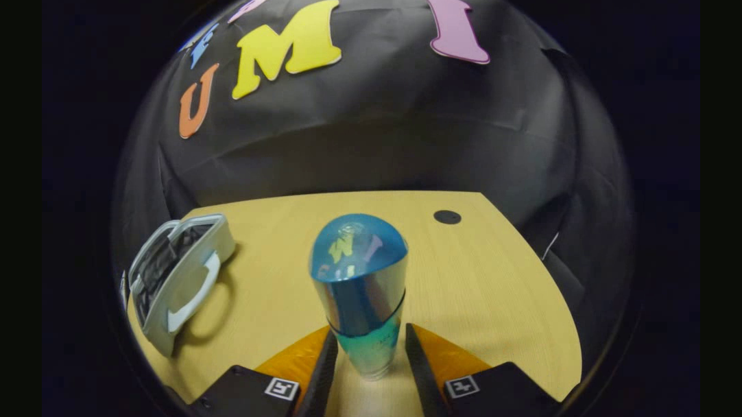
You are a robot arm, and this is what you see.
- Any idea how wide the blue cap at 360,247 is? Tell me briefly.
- Something like 3.5 cm.
